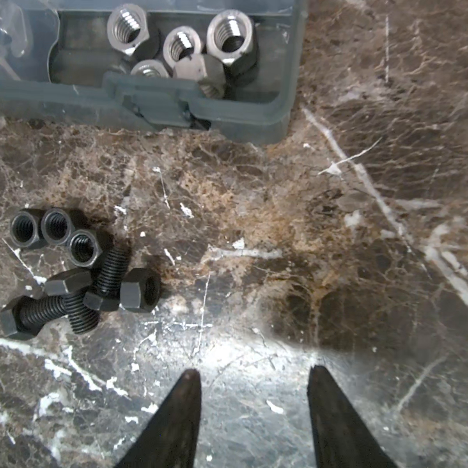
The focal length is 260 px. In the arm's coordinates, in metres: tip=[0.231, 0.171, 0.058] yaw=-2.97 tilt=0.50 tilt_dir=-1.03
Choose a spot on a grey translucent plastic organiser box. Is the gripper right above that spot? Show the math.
Grey translucent plastic organiser box: at (129, 108)
Where the gripper would land: (271, 329)
Gap right in the image ≈ -0.054 m
Gap up in the image ≈ 0.099 m
Image right, in the arm's axes = (cos(yaw), sin(yaw)) = (cos(-2.97), sin(-2.97)) = (-0.985, -0.171)
Image up, in the arm's axes = (-sin(yaw), cos(yaw)) = (0.171, -0.985)
Move = gap right × image right + gap up × image up = -0.054 × (-0.985, -0.171) + 0.099 × (0.171, -0.985) = (0.070, -0.088) m
New position = tip + move = (0.231, 0.171) + (0.070, -0.088) = (0.301, 0.083) m
Distance to move = √(0.070² + (-0.088)²) = 0.112 m
Lined up (within 0.02 m)? 0.112 ≥ 0.02, so no
